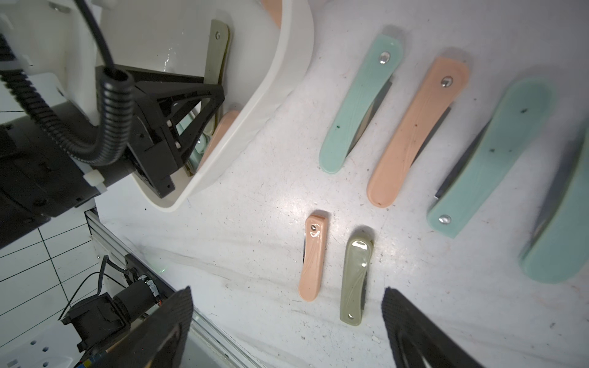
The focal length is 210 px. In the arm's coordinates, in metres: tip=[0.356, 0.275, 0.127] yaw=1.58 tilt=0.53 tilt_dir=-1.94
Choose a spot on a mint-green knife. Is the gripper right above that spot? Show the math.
Mint-green knife: at (524, 109)
Where the gripper would land: (345, 212)
Offset right in the picture ≈ 0.094 m
Offset up in the picture ≈ 0.081 m
Picture right, in the arm's axes = (cos(yaw), sin(yaw)) = (cos(1.58), sin(1.58)) = (-0.009, 1.000)
Picture up, in the arm's axes = (-sin(yaw), cos(yaw)) = (-1.000, -0.009)
Move = offset right * picture right + offset up * picture up = 0.094 * (-0.009, 1.000) + 0.081 * (-1.000, -0.009) = (-0.082, 0.093) m
Goal = tip + move = (0.356, 0.275) + (-0.082, 0.093) = (0.274, 0.368) m
Length of the move = sqrt((-0.082)^2 + 0.093^2) = 0.124 m
Lined up (within 0.02 m)? 0.124 >= 0.02, so no
